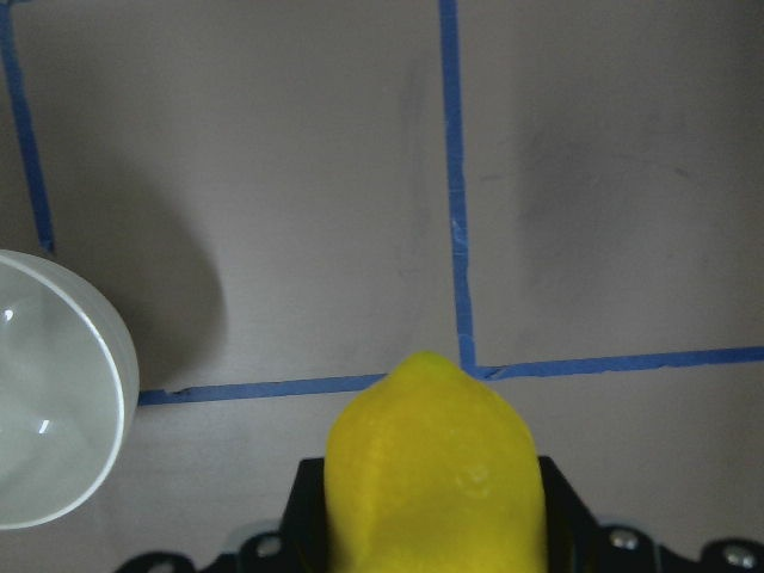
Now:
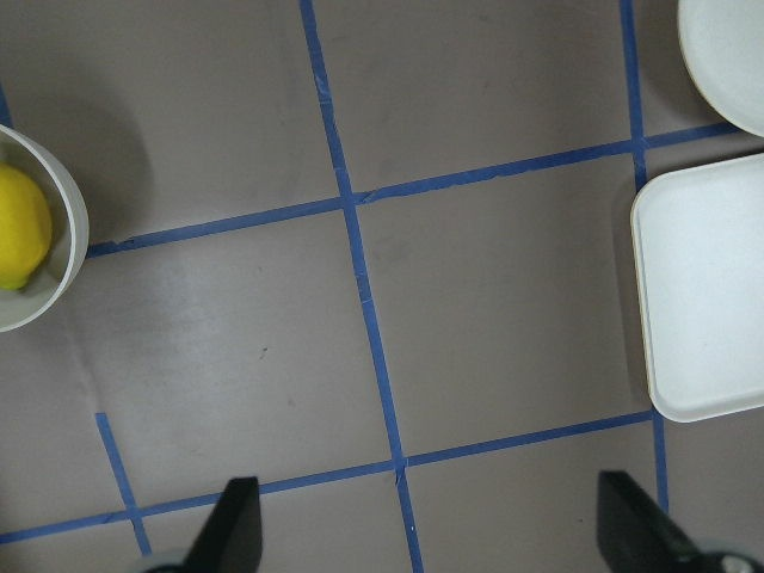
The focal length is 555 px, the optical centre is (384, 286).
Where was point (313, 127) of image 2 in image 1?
[439, 281]
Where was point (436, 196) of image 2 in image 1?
[582, 381]
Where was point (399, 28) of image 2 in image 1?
[570, 172]
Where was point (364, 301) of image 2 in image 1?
hidden
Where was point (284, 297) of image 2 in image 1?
hidden
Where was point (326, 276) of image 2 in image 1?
hidden
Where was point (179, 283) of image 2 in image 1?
[240, 448]
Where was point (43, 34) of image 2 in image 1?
[109, 128]
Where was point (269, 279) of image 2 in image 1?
hidden
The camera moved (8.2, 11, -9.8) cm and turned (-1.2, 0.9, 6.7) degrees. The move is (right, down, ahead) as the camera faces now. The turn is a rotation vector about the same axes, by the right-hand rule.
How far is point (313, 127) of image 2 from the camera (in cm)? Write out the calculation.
Match in image 1: (439, 281)
Lens distortion: small
Corrected for the turn = (439, 281) rotated by (1.2, -0.9, -6.7) degrees = (429, 264)
Shift in y = 264 − 127 = 137 px
Pixels from centre = 264 − 286 = -22 px
Depth = (focal length × move down − pixels from centre × move ahead) ÷ shift = (555 × 11 − (-22) × (-9.8)) ÷ 137 = (6105 − 215.6) ÷ 137 = 5889.4 ÷ 137 = 43.0 cm
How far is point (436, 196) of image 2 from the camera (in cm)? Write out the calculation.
Match in image 1: (582, 381)
Lens distortion: small
Corrected for the turn = (582, 381) rotated by (1.2, -0.9, -6.7) degrees = (581, 346)
Shift in y = 346 − 196 = 150 px
Pixels from centre = 346 − 286 = 60 px
Depth = (focal length × move down − pixels from centre × move ahead) ÷ shift = (555 × 11 − 60 × (-9.8)) ÷ 150 = (6105 − (-588)) ÷ 150 = 6693 ÷ 150 = 44.6 cm
